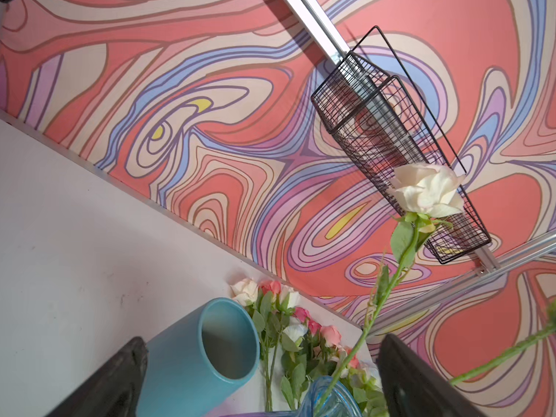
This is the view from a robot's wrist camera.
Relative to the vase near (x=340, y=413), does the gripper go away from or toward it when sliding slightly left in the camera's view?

away from

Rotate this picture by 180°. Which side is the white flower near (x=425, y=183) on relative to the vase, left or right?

left

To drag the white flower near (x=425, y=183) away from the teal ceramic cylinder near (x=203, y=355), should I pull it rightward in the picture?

yes

